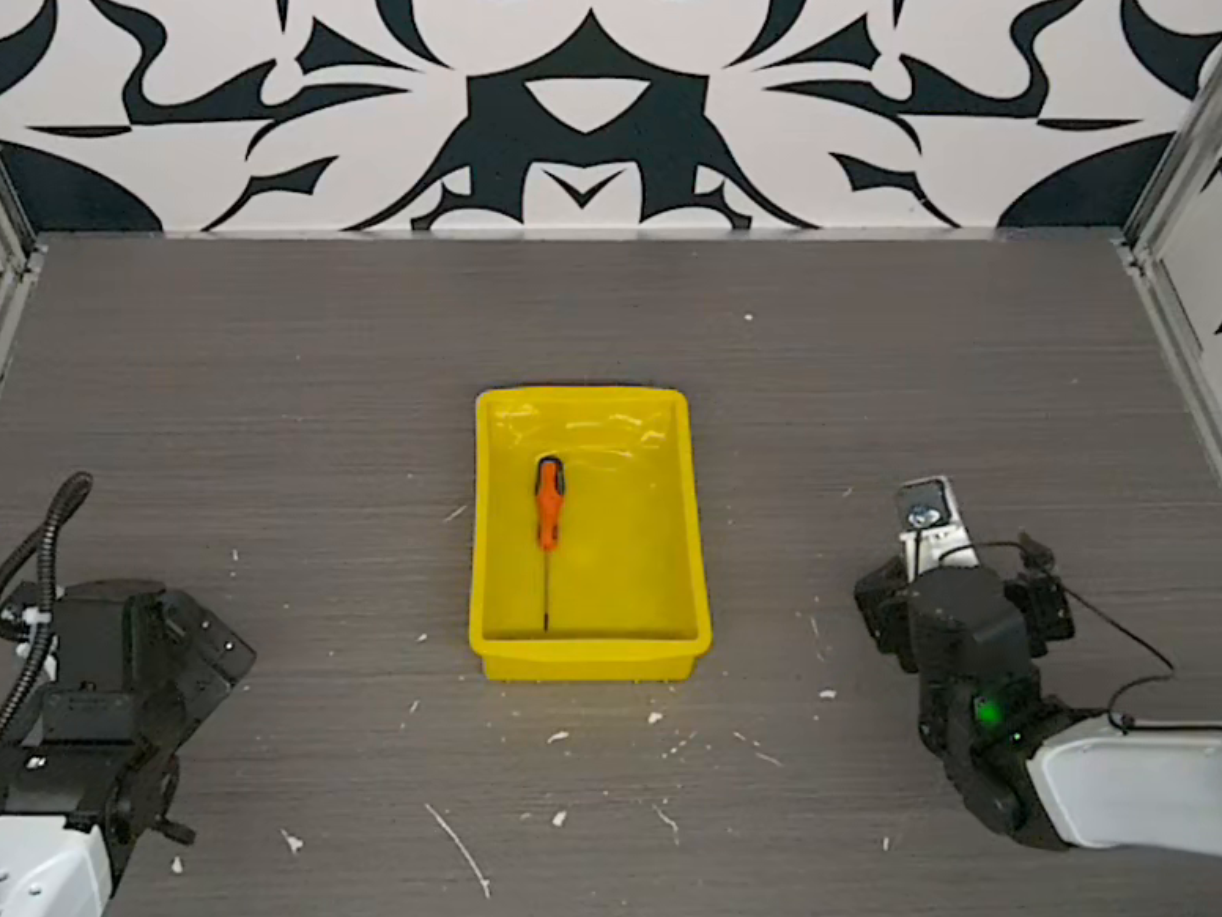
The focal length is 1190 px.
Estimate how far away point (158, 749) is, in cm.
65.7
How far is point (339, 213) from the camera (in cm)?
126.6
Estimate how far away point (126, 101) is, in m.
1.15
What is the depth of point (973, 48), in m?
1.12
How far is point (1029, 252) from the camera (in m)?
1.25
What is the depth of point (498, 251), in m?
1.26
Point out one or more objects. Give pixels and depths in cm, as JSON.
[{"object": "orange handled screwdriver", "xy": [548, 482], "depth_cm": 101.8}, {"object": "yellow plastic bin", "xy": [586, 553], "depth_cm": 99.6}]
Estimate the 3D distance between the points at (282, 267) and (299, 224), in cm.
5.7
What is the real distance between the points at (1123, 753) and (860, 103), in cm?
72.2
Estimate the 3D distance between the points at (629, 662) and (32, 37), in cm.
77.6
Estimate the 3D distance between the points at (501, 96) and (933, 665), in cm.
66.2
